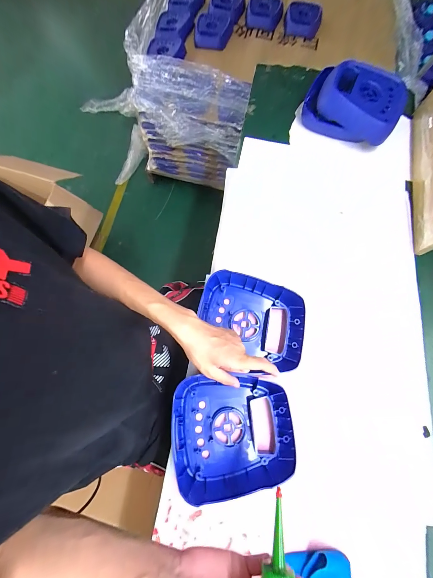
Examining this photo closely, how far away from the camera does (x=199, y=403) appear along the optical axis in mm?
387

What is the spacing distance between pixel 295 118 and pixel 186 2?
1.68m

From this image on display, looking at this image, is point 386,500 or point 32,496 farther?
point 386,500

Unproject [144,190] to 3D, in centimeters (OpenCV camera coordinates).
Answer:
(-45.4, -61.6, 148.1)

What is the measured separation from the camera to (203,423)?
0.38 metres

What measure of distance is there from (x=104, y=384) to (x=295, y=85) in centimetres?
84.1

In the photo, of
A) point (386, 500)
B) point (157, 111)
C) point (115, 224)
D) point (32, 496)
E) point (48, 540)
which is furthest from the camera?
point (115, 224)

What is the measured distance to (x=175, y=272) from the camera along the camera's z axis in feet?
6.05

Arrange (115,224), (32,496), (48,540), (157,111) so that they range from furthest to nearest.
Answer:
(115,224), (157,111), (48,540), (32,496)

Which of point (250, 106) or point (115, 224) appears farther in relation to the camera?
point (115, 224)

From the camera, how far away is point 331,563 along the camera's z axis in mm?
324

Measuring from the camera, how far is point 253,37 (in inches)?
48.58

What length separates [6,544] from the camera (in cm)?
26.6

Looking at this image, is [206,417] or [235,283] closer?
[206,417]

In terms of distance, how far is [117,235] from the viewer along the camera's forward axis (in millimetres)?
1707

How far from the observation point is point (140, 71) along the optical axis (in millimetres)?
979

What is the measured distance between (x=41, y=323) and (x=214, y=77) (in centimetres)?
122.6

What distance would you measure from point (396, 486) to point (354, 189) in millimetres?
635

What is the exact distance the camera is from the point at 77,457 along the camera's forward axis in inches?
10.56

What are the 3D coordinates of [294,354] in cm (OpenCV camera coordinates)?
(13.0, 10.8, 39.1)

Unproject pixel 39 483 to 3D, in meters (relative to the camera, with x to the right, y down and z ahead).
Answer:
(-0.164, 0.179, 0.218)

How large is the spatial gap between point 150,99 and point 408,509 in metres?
1.44

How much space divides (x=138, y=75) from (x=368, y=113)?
975 mm
